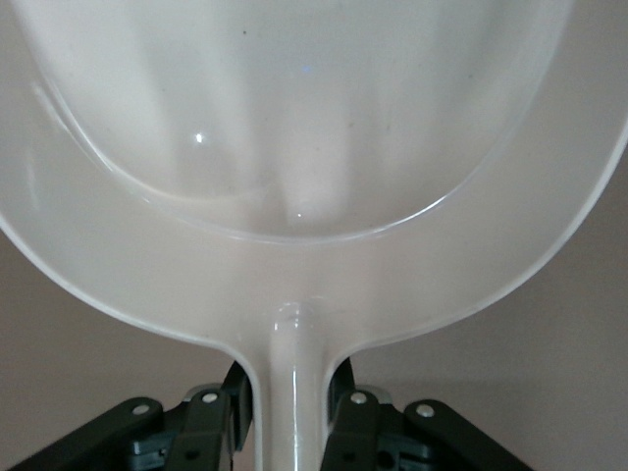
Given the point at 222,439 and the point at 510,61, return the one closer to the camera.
The point at 222,439 is in front.

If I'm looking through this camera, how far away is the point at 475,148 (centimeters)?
It's about 15.5 cm away.

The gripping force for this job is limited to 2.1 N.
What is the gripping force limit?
The gripping force limit is 2.1 N.

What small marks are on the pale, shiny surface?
It has a few tiny dark specks on it.

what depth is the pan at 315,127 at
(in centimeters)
Depth: 15.8 cm.

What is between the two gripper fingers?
The narrow handle of the rounded white object is between the gripper fingers.

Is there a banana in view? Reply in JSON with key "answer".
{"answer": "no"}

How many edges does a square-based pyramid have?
Eight edges

